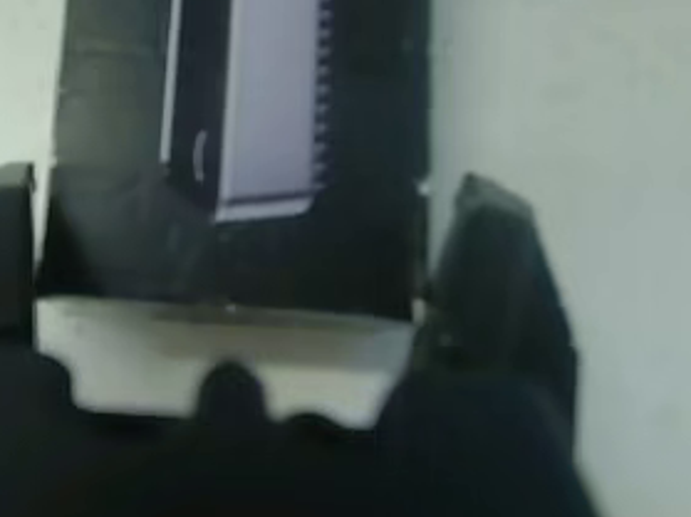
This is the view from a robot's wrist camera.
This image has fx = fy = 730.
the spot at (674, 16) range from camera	14.7 cm
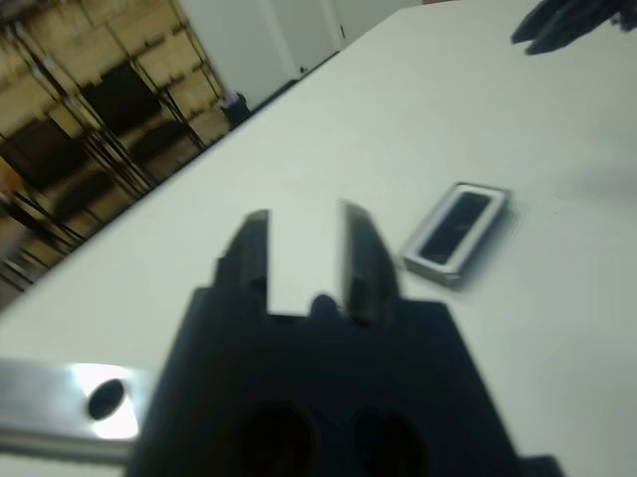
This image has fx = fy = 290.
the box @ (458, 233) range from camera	24.9 cm
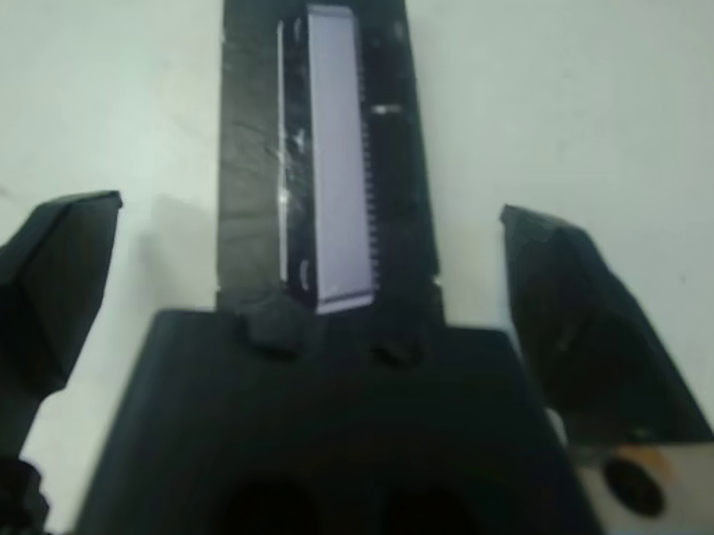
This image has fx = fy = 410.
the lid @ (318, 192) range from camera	10.4 cm
